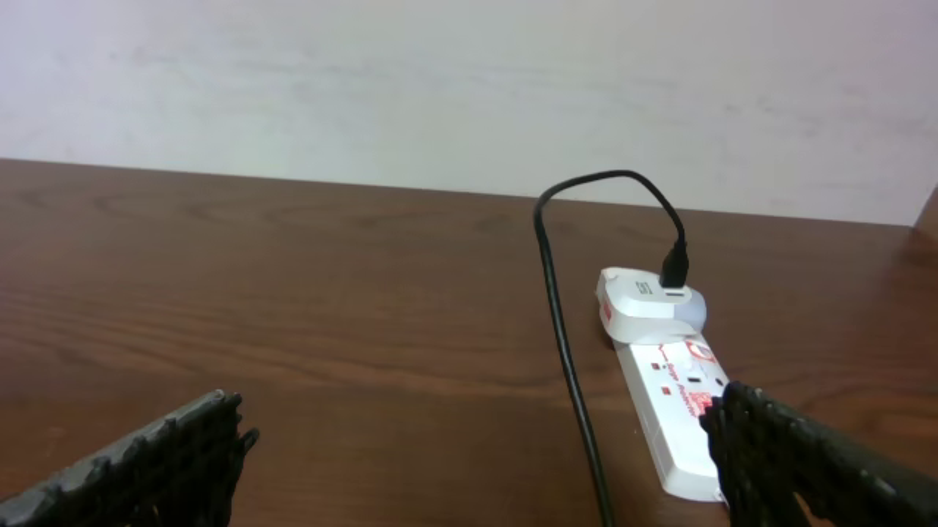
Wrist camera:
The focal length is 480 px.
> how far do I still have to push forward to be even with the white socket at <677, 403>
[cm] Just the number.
15.1
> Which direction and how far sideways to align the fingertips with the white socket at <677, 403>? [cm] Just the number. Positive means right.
12.6
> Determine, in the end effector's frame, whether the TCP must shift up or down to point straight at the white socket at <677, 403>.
down
